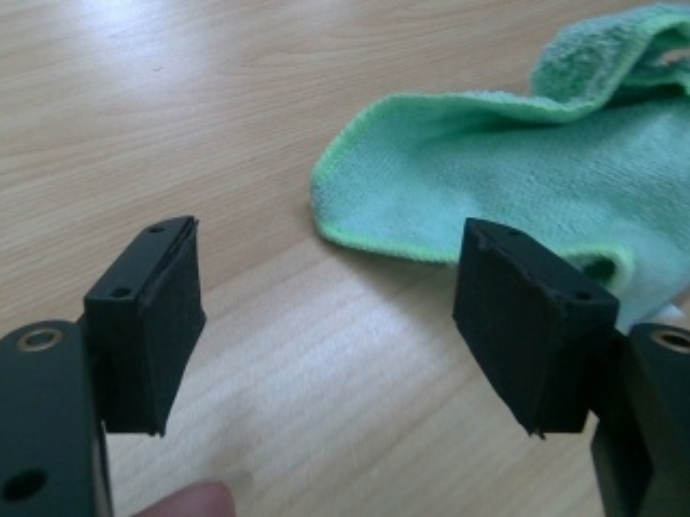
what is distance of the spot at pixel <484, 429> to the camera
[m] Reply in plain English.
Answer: From the lens, the spot at pixel <484, 429> is about 0.148 m away.
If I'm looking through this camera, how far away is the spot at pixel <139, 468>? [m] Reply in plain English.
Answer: The estimated depth of the spot at pixel <139, 468> from the camera is 0.128 m.
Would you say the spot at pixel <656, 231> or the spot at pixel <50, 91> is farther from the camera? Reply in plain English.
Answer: Seen from the camera, of the spot at pixel <656, 231> and the spot at pixel <50, 91> the further one is the spot at pixel <50, 91>.
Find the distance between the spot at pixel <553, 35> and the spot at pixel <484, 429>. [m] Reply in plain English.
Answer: Going straight from the spot at pixel <553, 35> to the spot at pixel <484, 429> covers 0.229 m.
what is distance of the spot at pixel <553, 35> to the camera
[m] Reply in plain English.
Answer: Along the camera's viewing axis, the spot at pixel <553, 35> is 0.273 m out.
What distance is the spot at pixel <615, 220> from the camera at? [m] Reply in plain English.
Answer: The spot at pixel <615, 220> is at a depth of 0.160 m.
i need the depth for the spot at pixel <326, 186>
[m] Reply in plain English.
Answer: The depth of the spot at pixel <326, 186> is 0.176 m.
